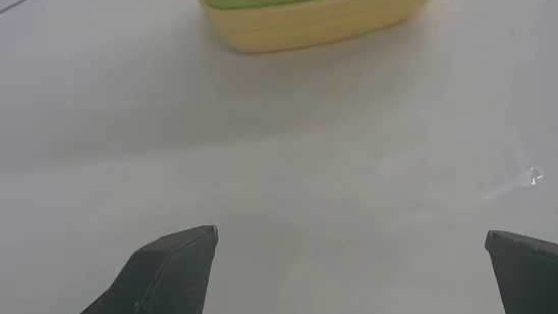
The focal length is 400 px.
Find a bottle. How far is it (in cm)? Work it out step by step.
Location: (263, 10)
Edge pixels: (205, 11), (415, 11)
Span in the image = 415 − 205 = 210 px
Actual span ≈ 12.3 cm
Distance from the camera = focal length × actual span ÷ span in the image = 400 × 12.3 ÷ 210 = 23.4 cm
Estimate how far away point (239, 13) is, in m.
0.215
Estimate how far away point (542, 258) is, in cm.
7.6
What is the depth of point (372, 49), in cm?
26.2
